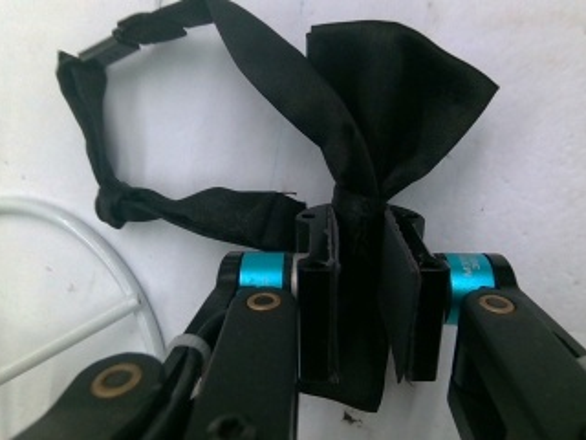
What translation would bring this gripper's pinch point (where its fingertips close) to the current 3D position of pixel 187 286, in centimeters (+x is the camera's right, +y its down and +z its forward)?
(-5.3, 1.5, 2.6)

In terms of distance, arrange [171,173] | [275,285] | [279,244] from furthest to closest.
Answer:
[171,173]
[279,244]
[275,285]

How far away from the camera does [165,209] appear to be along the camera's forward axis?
12.4 centimetres

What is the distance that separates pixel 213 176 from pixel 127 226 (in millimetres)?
38

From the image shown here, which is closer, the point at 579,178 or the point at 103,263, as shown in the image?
the point at 579,178

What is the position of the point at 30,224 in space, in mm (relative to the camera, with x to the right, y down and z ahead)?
(-100, 2, 157)

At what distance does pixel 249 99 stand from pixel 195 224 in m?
0.043

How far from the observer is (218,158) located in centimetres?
13.2

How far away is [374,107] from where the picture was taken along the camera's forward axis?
0.286 feet

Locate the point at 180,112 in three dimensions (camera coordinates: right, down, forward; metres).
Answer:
(-0.037, -0.036, 0.135)

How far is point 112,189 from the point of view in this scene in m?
0.136

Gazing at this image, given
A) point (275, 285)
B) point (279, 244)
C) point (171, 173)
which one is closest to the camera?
point (275, 285)

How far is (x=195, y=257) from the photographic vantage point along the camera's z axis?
0.450 ft

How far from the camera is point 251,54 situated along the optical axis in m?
0.097

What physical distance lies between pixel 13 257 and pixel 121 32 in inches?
3.88

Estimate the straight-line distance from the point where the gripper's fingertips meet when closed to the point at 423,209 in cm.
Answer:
2.4

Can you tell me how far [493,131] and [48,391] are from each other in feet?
0.606

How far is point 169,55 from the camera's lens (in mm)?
135

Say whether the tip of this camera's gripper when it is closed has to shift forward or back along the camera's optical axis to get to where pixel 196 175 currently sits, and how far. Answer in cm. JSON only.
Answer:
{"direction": "forward", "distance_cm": 2.2}

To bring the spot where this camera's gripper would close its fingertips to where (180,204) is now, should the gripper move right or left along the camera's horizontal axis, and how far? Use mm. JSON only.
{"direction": "left", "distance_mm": 51}

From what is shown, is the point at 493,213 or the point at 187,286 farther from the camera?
the point at 187,286

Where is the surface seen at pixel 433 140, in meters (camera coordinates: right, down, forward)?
(0.032, -0.018, 0.089)

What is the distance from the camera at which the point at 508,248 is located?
0.108 m

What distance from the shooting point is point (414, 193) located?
11.4 centimetres

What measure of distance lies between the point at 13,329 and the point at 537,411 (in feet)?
0.605

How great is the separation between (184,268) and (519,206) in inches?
4.21

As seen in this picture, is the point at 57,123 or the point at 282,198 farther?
the point at 57,123
